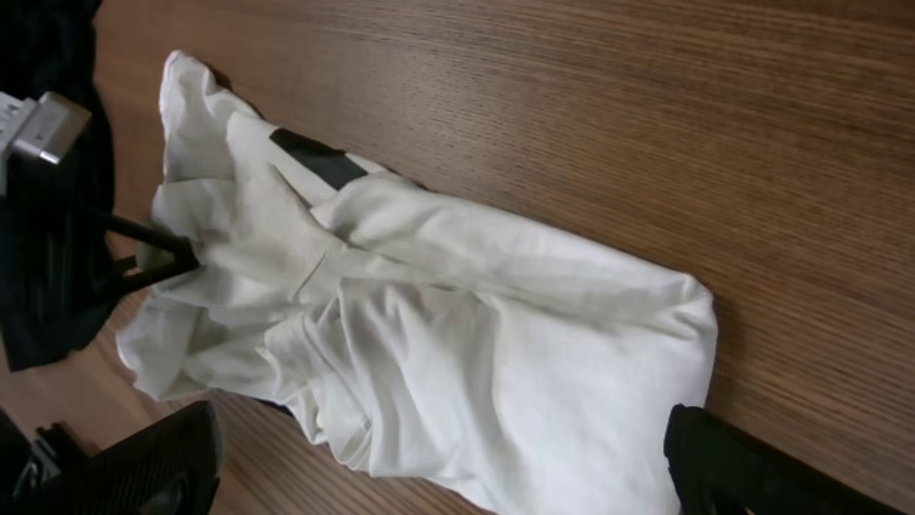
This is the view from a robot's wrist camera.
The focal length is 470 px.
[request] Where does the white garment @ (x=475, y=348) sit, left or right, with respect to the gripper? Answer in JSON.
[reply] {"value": "right"}
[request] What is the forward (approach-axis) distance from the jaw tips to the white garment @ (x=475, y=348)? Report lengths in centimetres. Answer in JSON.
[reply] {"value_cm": 11.9}
